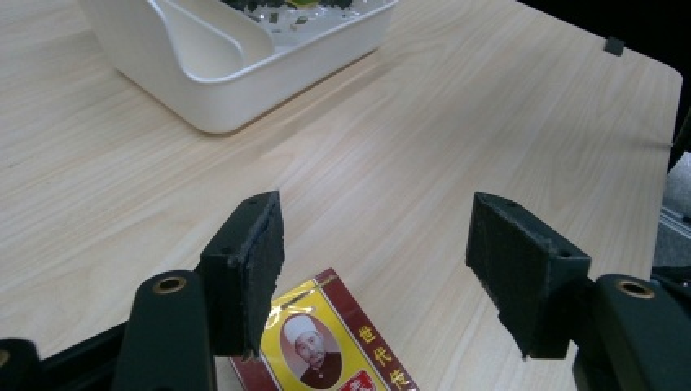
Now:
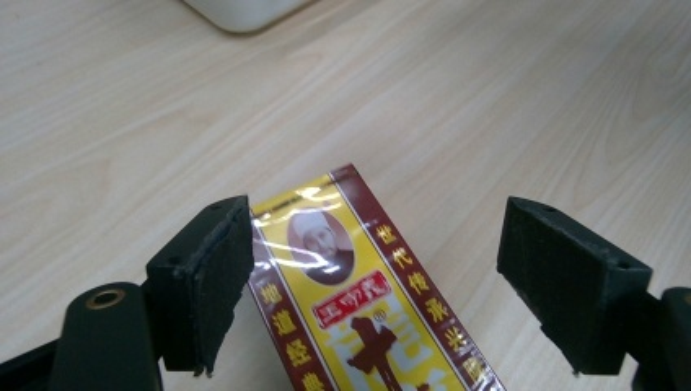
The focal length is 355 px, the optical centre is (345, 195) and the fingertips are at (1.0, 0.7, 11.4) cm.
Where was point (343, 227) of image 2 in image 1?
[328, 329]
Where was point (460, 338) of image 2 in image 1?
out of view
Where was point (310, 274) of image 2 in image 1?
[302, 379]
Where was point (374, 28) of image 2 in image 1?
[337, 129]
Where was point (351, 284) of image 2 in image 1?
[340, 386]
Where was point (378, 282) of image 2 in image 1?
[365, 382]
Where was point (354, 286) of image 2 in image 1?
[343, 387]
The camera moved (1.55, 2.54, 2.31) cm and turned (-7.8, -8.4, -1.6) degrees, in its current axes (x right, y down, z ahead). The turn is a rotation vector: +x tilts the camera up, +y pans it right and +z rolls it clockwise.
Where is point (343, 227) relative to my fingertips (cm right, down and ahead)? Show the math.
In image 1: (328, 329)
Lens distortion: small
Without the rotation = (328, 329) rotated by (7.8, 8.4, 1.6) degrees = (377, 277)
Disparity in y = 277 − 227 = 50 px
Pixels from centre = 277 − 195 = 82 px
Depth = (focal length × move down − pixels from centre × move ahead) ÷ disparity = (355 × 2.54 − 82 × 2.31) ÷ 50 = (901.7 − 189.42) ÷ 50 = 712.28 ÷ 50 = 14.2 cm
Right of the camera = (x − centre x) × depth ÷ focal length = (343 − 345) × 14.2 ÷ 355 = -0.1 cm
Down from the camera = (y − centre y) × depth ÷ focal length = (227 − 195) × 14.2 ÷ 355 = 1.3 cm
From the fingertips = (right, down, depth) − fingertips = (-0.1, 1.3, 14.2) − (1.0, 0.7, 11.4) = (-1.1, 0.6, 2.8) cm
Between the fingers? no
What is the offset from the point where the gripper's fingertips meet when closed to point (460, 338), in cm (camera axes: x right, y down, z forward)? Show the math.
In image 1: out of view, so can't triangulate
Depth by eye ≈ 11.9 cm
Right of the camera = (x − centre x) × depth ÷ focal length = (460 − 345) × 11.9 ÷ 355 = 3.9 cm
Down from the camera = (y − centre y) × depth ÷ focal length = (338 − 195) × 11.9 ÷ 355 = 4.8 cm
From the fingertips = (right, down, depth) − fingertips = (3.9, 4.8, 11.9) − (1.0, 0.7, 11.4) = (2.9, 4.1, 0.5) cm
Between the fingers? no
